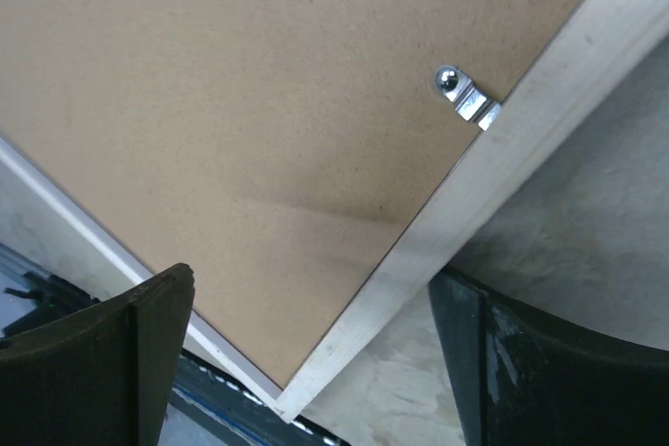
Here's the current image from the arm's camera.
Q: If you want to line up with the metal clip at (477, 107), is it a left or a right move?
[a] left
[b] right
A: [b] right
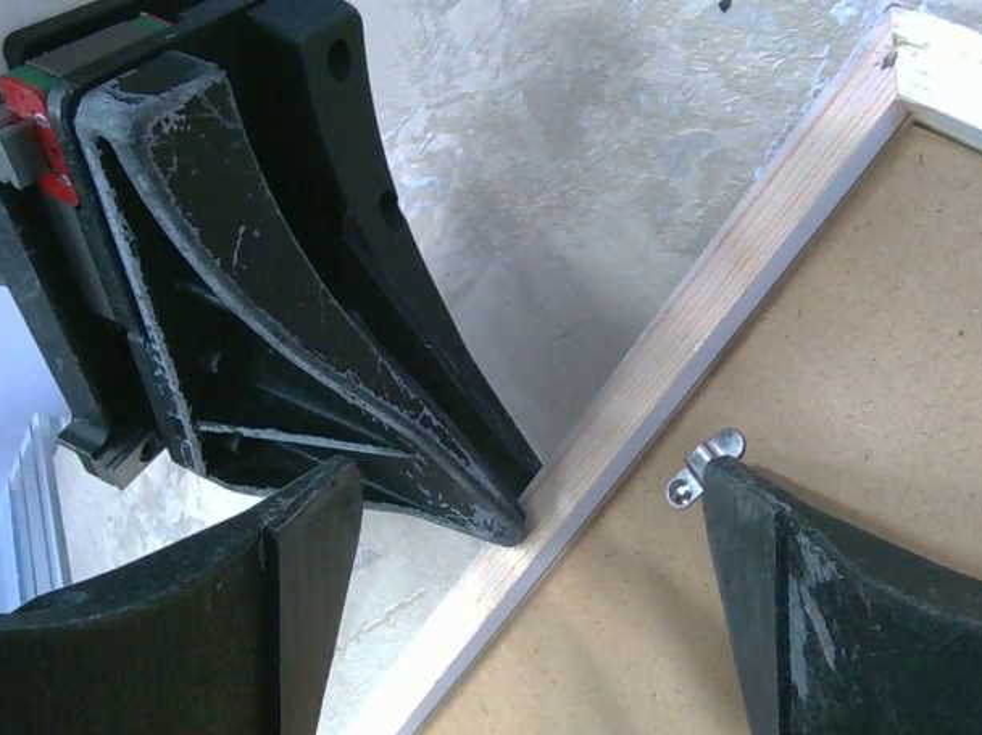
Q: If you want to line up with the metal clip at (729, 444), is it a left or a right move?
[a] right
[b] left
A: [a] right
